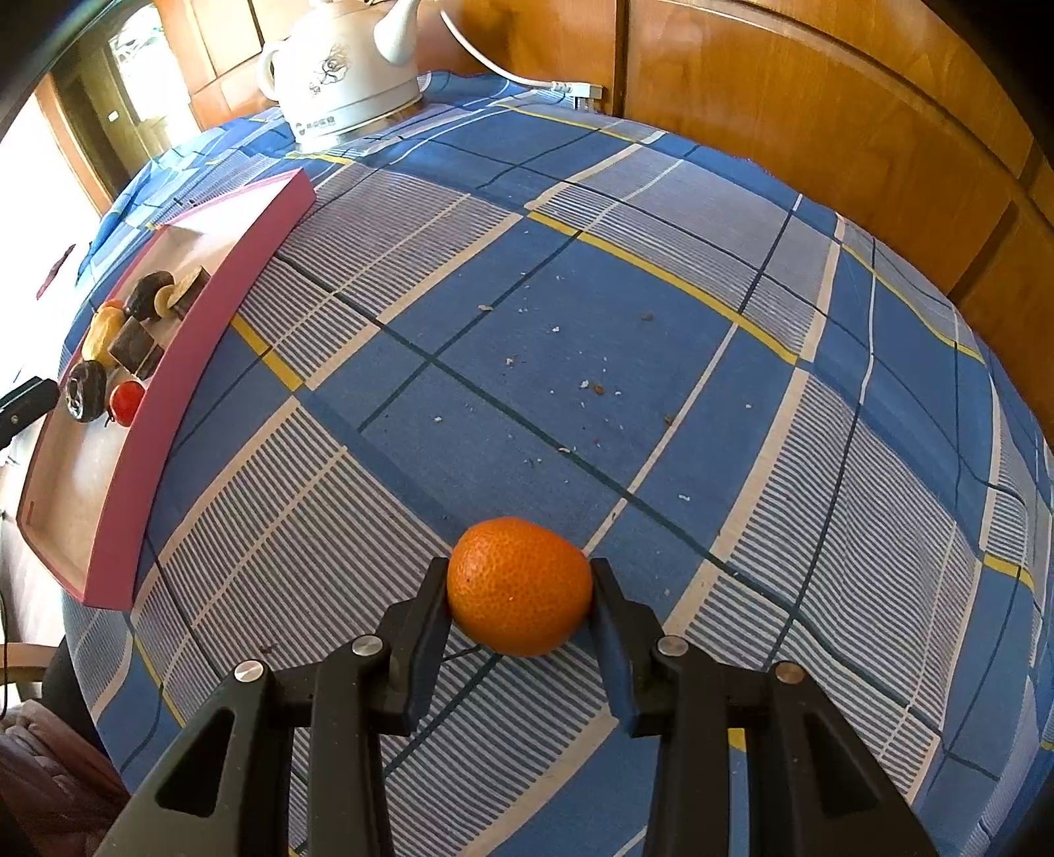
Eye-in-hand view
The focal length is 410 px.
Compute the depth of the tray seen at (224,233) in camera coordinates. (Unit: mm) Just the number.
229
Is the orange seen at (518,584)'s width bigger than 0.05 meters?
No
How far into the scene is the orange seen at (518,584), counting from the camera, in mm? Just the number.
93
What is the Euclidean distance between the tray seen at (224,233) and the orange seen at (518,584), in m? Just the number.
0.352
